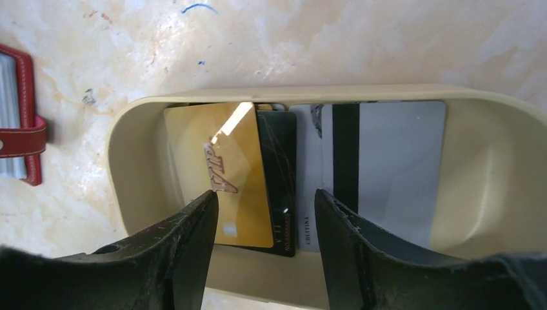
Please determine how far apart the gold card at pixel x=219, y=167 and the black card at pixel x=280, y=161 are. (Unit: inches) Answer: approx 1.3 in
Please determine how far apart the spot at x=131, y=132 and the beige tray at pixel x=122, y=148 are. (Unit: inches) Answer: approx 0.4 in
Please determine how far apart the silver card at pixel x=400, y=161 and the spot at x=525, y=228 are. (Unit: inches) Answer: approx 2.2 in
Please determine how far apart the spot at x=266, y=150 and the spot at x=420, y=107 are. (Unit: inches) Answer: approx 2.9 in
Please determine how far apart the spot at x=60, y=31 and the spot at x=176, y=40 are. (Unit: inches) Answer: approx 3.3 in
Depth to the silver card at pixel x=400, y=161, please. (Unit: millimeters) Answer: That's 139 mm.
